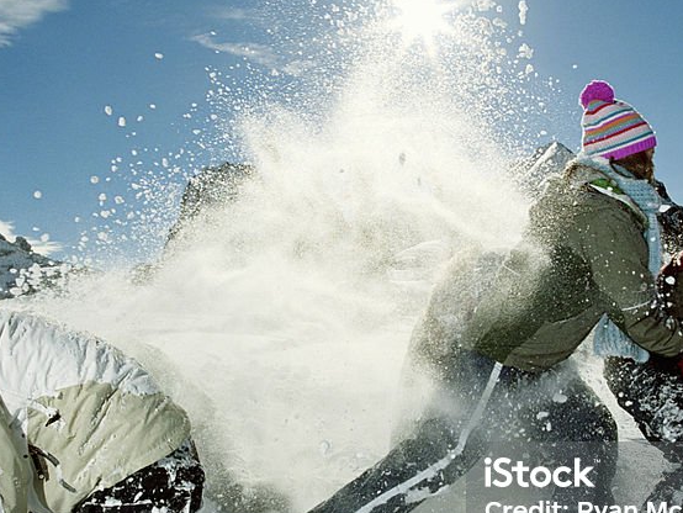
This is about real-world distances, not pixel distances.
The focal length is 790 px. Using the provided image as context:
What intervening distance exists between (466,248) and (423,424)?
2.75 feet

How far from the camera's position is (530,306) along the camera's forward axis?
3.28 m

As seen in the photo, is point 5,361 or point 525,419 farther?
point 525,419

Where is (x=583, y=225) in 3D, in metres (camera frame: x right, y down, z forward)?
(0.98, -0.12, 3.23)

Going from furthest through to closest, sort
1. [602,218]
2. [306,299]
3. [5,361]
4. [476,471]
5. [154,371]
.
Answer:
1. [306,299]
2. [154,371]
3. [476,471]
4. [602,218]
5. [5,361]

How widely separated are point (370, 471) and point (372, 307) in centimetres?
369

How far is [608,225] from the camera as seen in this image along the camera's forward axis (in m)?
3.20

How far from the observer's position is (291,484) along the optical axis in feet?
14.4

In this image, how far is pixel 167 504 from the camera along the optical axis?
8.13 ft

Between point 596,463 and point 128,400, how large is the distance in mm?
2320

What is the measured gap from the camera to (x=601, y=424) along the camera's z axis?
373cm

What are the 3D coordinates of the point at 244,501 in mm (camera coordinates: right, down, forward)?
(-519, 1313, 4144)

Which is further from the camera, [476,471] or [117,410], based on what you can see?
[476,471]

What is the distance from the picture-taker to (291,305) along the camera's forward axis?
7.26 metres

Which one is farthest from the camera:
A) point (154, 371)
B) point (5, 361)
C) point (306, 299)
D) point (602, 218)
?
point (306, 299)

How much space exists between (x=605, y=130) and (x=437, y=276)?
3.16ft

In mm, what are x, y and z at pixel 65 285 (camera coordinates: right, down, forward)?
(-3028, 328, 8717)

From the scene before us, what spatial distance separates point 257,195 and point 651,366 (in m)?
5.95

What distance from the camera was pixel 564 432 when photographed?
3.66m

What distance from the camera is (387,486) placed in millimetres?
3134

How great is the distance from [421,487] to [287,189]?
5.74 meters

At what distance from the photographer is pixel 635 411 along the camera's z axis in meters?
3.42

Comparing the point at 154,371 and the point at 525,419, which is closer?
the point at 525,419
